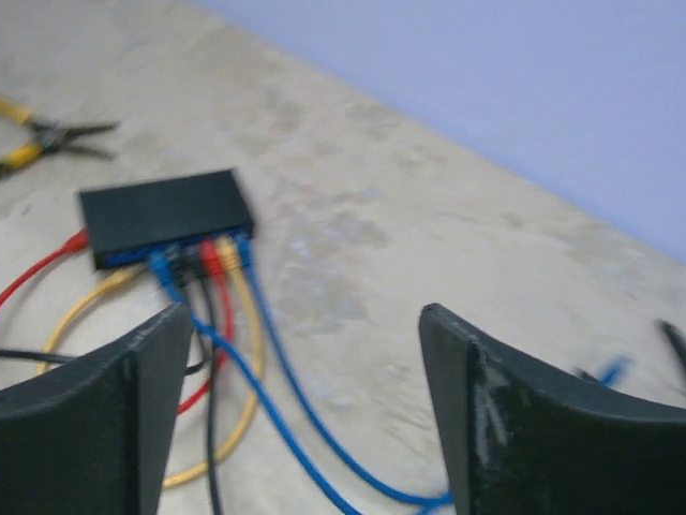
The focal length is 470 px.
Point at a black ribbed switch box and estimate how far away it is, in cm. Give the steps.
Pixel: (146, 215)
Edge pixels: (88, 231), (243, 197)
Span in the image = sqrt((243 - 88)^2 + (231 - 197)^2) = 159 px
True span ≈ 13.1 cm
Depth = focal length * true span / span in the image = 470 * 13.1 / 159 = 38.7 cm
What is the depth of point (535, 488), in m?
0.07
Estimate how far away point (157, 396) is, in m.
0.11
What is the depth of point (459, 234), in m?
0.48
